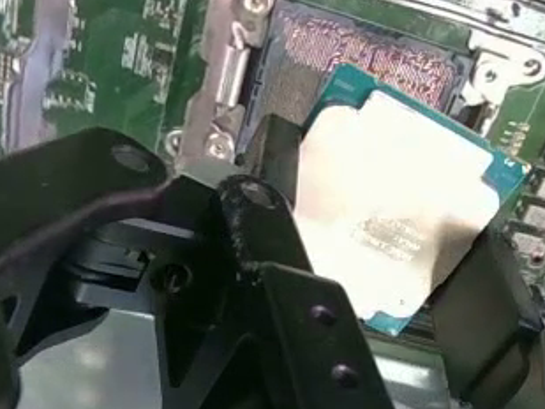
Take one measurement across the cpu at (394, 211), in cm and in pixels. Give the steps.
True size ≈ 4.2 cm
Edge pixels: (299, 153), (463, 254)
Size in the image = sqrt((463 - 299)^2 + (254 - 153)^2) = 193 px
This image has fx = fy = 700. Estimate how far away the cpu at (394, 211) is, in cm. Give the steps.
Depth = focal length * true size / size in the image = 700 * 4.2 / 193 = 15.2 cm
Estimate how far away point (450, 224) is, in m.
0.149
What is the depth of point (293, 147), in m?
0.138
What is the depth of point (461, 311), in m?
0.147
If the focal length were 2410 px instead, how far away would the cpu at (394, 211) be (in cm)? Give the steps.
Depth = focal length * true size / size in the image = 2410 * 4.2 / 193 = 52.4 cm
